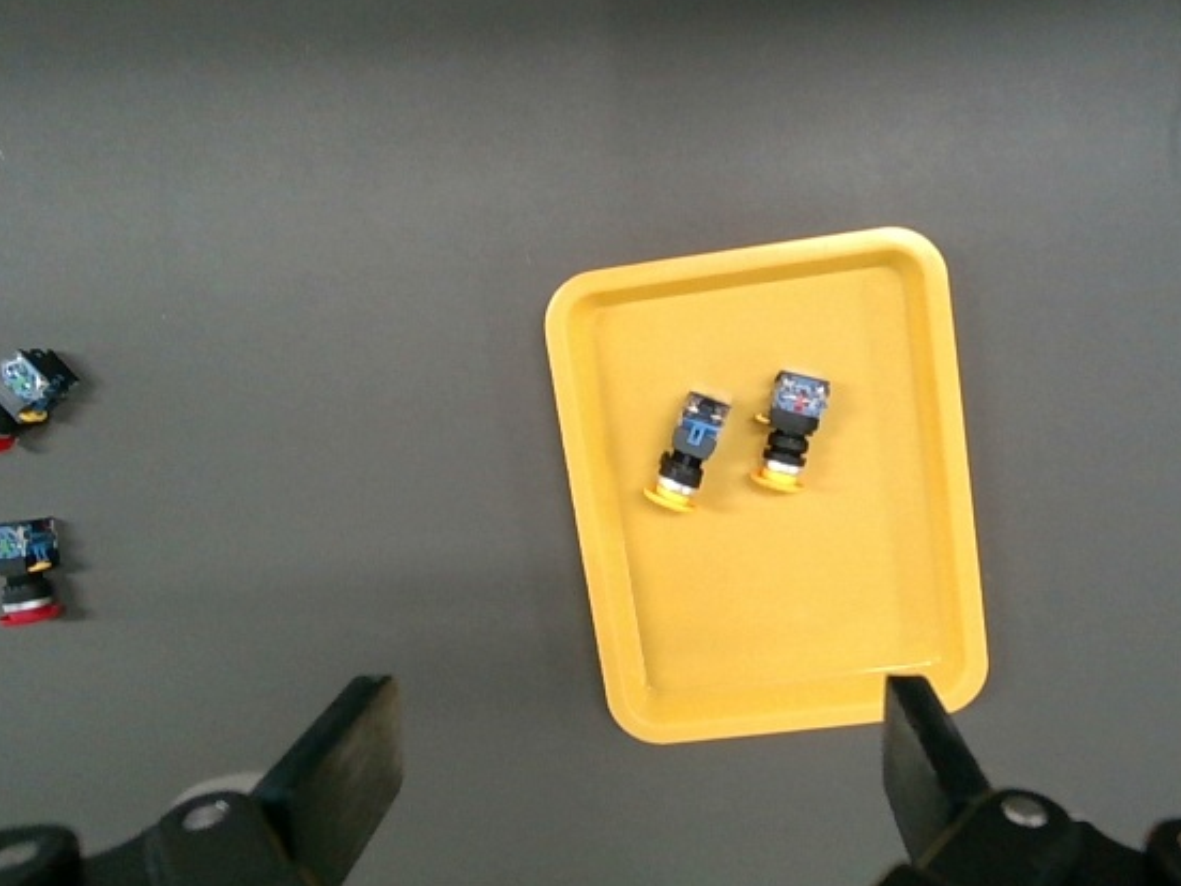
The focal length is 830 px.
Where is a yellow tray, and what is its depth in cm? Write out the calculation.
Position in the image: (756, 613)
Endpoints: (739, 251), (806, 726)
Apparent size = √((806 - 739)² + (726 - 251)²) = 480 px
Actual size ≈ 33.3 cm
Depth = focal length × actual size / apparent size = 830 × 33.3 / 480 = 57.6 cm
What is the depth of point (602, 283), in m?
0.545
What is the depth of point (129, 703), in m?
0.649
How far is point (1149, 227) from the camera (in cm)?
54.4
